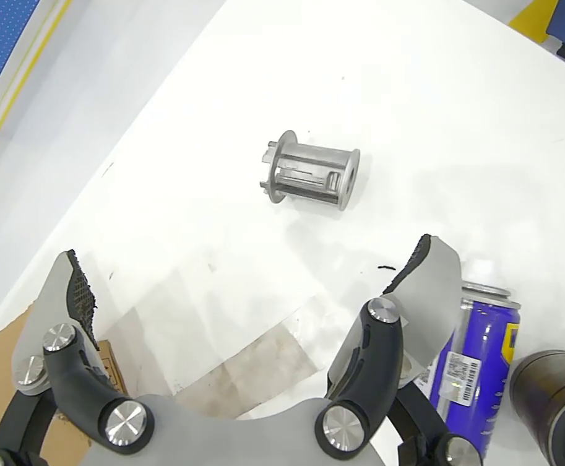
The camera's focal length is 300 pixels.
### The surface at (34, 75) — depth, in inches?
Its depth is about 75.1 inches.

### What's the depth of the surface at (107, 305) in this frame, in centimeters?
35.4 centimeters, roughly.

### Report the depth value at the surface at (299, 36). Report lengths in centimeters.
The depth is 27.9 centimeters.

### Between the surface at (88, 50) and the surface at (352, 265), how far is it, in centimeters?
Roughly 218.6 centimeters.

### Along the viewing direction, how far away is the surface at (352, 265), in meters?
About 0.241 meters.

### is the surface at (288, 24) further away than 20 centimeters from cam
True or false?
true

